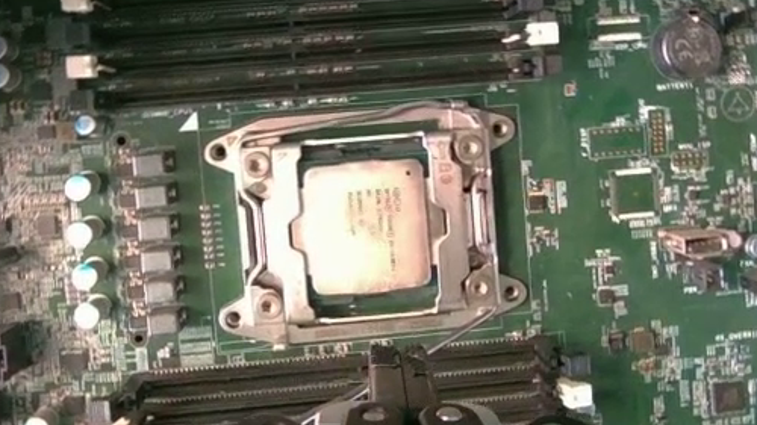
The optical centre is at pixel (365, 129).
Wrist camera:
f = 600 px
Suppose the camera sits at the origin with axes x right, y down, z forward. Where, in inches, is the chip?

0.0, 1.2, 7.6

